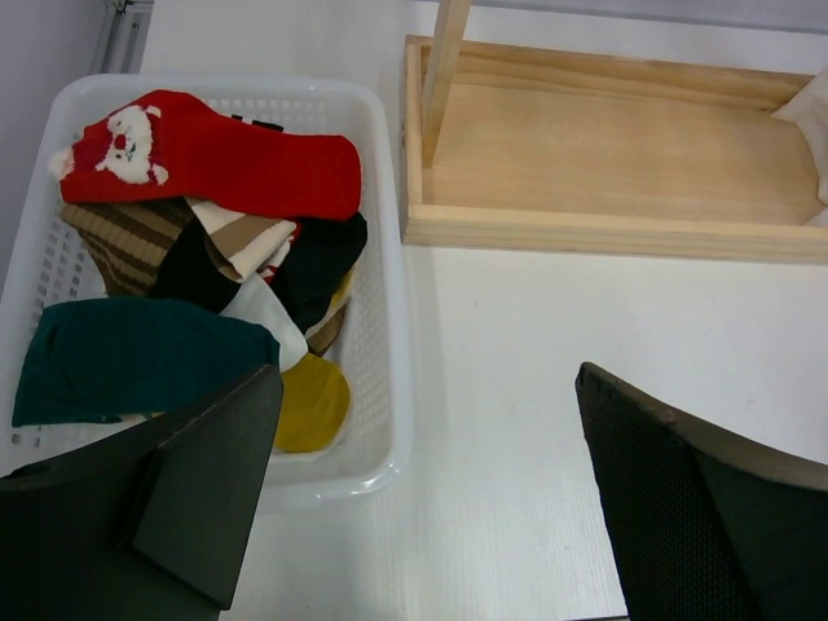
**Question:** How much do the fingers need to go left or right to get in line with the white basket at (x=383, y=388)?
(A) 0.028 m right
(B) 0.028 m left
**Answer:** (B) 0.028 m left

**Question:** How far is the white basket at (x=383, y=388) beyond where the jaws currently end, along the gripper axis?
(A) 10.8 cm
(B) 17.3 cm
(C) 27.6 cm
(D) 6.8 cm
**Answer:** (A) 10.8 cm

